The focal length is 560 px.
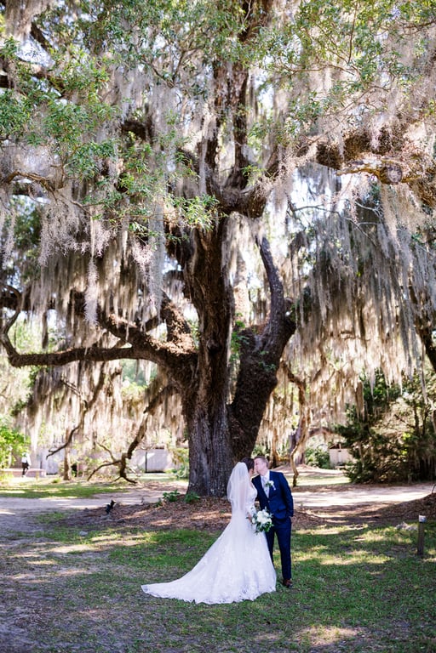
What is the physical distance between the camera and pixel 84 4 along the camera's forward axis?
6613 millimetres

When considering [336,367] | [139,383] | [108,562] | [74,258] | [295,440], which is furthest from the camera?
[139,383]

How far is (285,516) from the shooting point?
4598 millimetres

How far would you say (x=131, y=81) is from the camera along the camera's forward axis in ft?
21.8

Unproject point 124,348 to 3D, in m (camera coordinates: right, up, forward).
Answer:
(-1.71, -0.40, 10.19)

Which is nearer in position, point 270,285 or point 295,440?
point 270,285

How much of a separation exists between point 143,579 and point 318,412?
12.9 m

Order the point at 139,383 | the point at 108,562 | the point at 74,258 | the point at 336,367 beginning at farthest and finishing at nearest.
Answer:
the point at 139,383, the point at 336,367, the point at 74,258, the point at 108,562

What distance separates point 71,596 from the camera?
13.5ft

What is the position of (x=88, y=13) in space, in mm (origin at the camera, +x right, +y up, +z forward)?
(-1568, 3815, 6766)

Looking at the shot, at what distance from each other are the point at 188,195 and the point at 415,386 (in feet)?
34.9

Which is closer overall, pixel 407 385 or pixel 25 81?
pixel 25 81

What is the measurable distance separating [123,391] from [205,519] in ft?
35.4

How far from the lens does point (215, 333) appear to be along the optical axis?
347 inches

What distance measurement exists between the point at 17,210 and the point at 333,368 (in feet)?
28.6

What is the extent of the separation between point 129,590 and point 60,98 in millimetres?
4899

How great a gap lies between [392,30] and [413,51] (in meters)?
0.30

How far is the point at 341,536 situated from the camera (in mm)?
7039

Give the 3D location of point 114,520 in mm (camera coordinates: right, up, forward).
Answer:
(-1541, -2898, 8289)

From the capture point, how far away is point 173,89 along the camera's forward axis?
6.99m

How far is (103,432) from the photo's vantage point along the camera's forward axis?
16.9 meters

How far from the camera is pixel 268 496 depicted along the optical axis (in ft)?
15.3

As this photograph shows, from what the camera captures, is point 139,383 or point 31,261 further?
point 139,383
